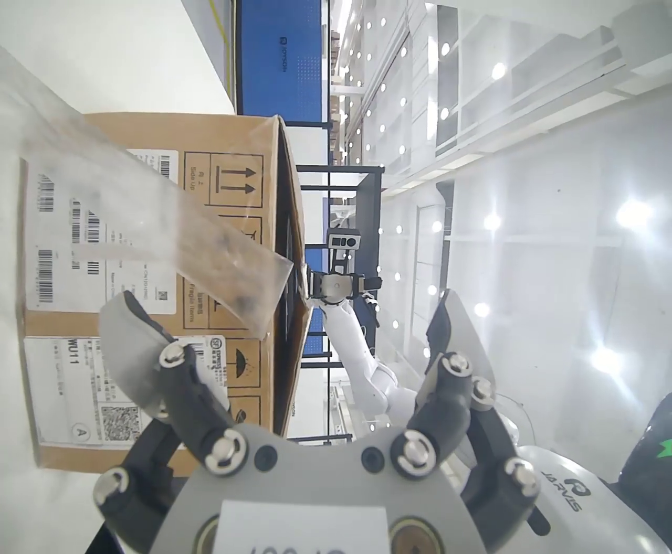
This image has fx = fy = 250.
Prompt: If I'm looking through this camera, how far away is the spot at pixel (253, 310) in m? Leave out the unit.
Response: 0.15

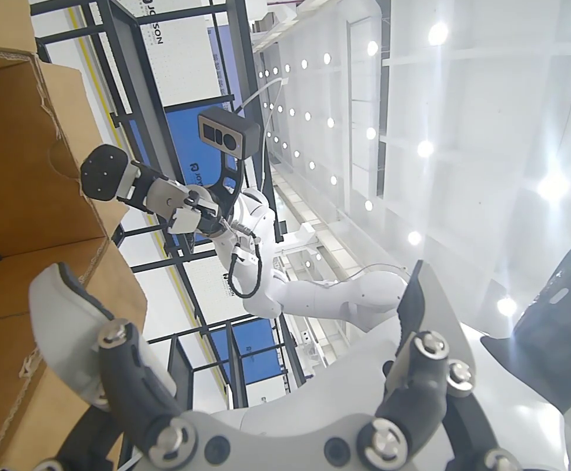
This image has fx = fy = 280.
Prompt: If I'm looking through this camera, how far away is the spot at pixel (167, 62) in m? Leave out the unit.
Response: 2.48

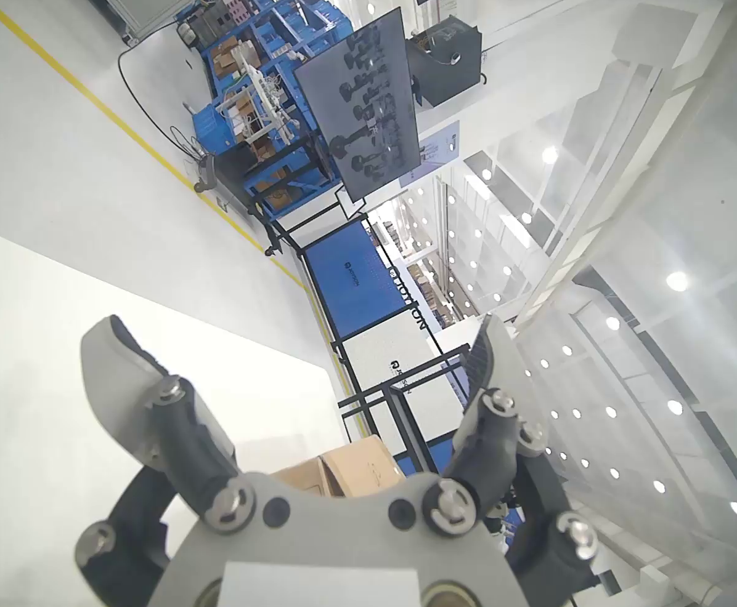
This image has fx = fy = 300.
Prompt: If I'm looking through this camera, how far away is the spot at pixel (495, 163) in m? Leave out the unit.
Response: 5.20

